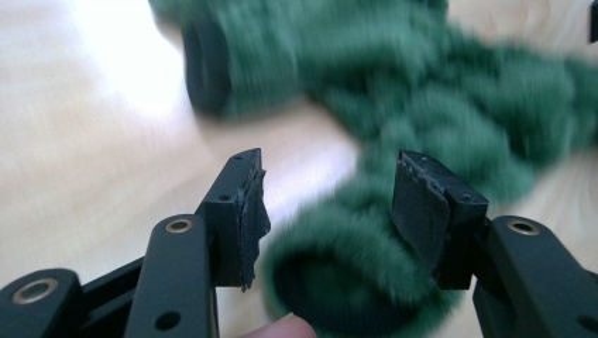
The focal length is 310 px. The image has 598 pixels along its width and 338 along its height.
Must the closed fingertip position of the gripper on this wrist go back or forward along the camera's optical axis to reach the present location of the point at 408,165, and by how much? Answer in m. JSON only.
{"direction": "back", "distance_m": 0.023}

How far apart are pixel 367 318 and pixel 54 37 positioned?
206 millimetres

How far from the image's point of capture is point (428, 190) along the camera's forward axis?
0.077 meters

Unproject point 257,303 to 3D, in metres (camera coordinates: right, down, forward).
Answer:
(-0.014, 0.046, 0.104)

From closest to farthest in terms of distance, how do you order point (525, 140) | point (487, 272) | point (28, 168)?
1. point (487, 272)
2. point (28, 168)
3. point (525, 140)

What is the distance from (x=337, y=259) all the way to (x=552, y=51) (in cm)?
25.6

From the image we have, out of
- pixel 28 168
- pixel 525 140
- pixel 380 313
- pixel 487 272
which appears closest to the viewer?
pixel 487 272

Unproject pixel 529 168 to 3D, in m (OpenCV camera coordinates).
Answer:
(0.117, 0.000, 0.153)

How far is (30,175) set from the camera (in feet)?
0.389

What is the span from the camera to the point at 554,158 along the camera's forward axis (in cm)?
15.6

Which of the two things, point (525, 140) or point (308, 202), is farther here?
point (525, 140)

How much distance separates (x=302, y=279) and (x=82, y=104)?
5.12 inches

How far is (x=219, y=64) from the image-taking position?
141 mm

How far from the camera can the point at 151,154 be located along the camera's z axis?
0.133m

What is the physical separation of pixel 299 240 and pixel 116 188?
0.259ft

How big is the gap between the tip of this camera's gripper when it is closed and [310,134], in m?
0.046

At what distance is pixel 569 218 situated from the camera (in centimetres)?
14.3

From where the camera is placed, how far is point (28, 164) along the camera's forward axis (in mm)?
121

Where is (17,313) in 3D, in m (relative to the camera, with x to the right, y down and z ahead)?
(-0.043, 0.022, 0.047)

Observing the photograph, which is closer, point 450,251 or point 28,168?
point 450,251

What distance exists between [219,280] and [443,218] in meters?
0.053

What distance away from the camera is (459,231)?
6.8 cm

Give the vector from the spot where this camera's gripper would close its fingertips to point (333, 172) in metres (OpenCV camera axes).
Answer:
(0.006, -0.005, 0.026)

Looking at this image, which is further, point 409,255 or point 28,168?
point 28,168

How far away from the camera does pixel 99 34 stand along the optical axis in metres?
0.171

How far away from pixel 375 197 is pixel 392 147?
31 mm

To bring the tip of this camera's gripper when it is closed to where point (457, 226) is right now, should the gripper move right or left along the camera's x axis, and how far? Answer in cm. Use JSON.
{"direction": "right", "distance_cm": 2.5}
